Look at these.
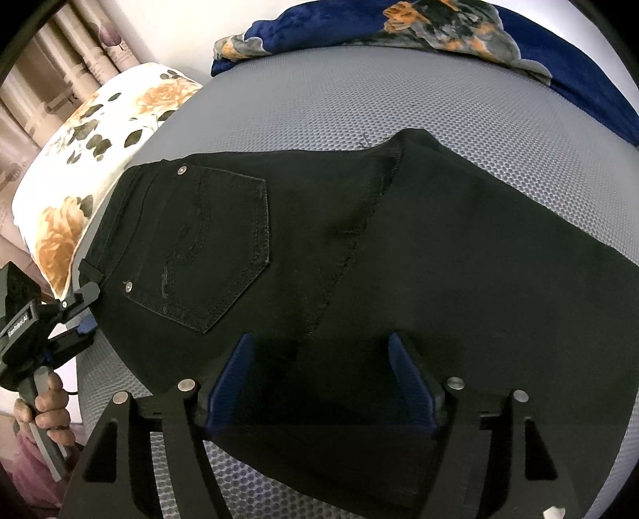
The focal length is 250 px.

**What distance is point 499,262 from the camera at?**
11.1 cm.

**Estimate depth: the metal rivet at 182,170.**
18.4 cm.

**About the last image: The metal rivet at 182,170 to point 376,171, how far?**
16.7 cm.

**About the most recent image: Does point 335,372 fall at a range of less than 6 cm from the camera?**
No.

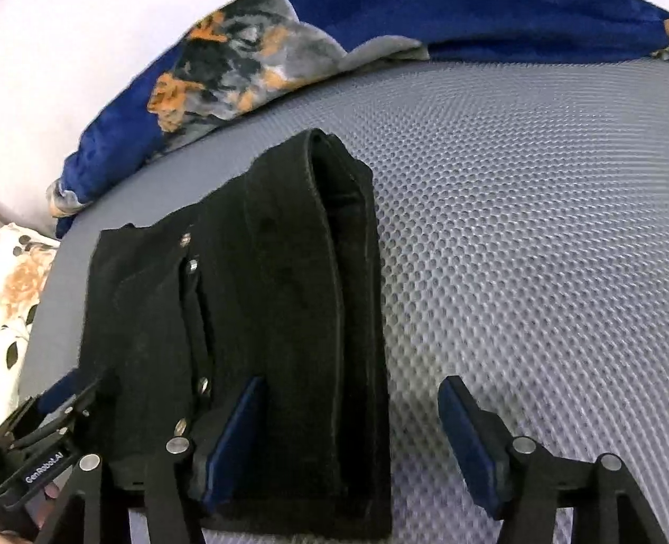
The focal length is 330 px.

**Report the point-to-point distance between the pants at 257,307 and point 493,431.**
10.2 cm.

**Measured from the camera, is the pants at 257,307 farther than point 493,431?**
Yes.

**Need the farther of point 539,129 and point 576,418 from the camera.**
Point 539,129.

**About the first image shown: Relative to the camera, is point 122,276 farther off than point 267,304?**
Yes.

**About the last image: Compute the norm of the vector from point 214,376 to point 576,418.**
16.3 cm.

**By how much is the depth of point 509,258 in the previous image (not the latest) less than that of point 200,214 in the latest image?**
6.9 cm.

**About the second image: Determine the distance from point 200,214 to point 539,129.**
22.1 cm.

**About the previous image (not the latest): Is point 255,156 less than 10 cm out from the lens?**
No.

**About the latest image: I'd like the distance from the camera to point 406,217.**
17.8 cm.

